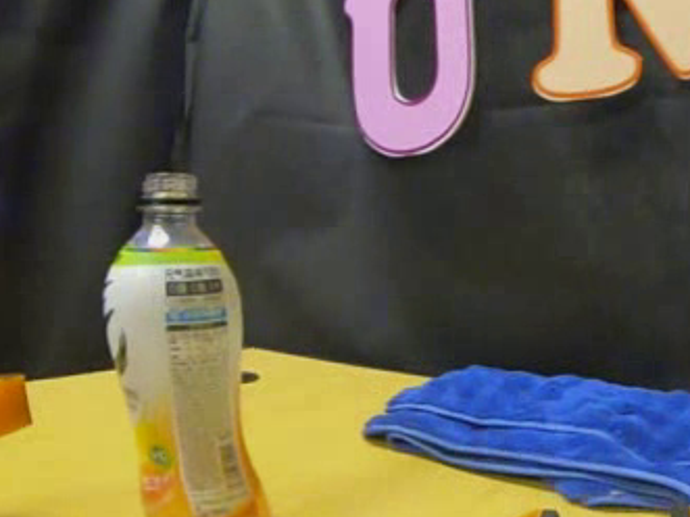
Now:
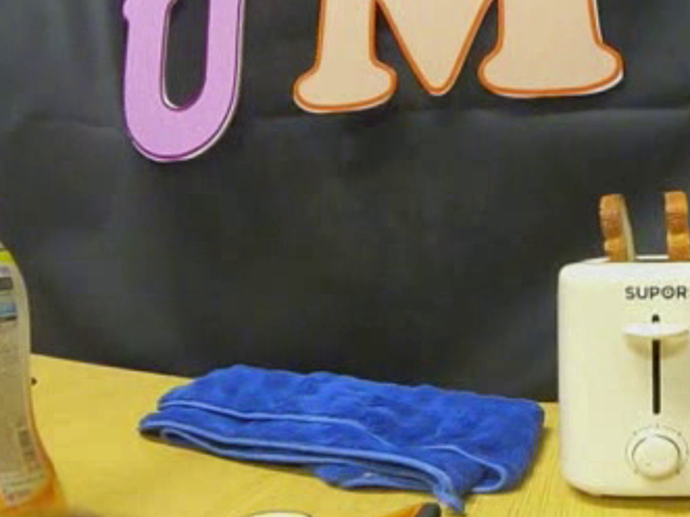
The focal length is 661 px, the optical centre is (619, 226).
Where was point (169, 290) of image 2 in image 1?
[409, 288]
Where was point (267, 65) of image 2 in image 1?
[502, 54]
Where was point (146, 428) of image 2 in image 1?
[372, 432]
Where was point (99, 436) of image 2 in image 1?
[323, 439]
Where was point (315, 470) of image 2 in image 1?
[556, 484]
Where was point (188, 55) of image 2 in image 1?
[417, 48]
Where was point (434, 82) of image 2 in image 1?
[683, 65]
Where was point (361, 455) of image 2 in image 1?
[608, 470]
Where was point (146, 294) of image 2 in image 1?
[385, 293]
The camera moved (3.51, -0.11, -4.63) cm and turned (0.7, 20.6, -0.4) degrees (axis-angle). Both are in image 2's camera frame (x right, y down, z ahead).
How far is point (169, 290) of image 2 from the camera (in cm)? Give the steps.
Match in image 1: (409, 288)
Lens distortion: too large to triangulate
Depth ≈ 79.3 cm
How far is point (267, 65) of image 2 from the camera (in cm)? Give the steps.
Match in image 1: (502, 54)
Lens distortion: too large to triangulate
Depth ≈ 76.8 cm
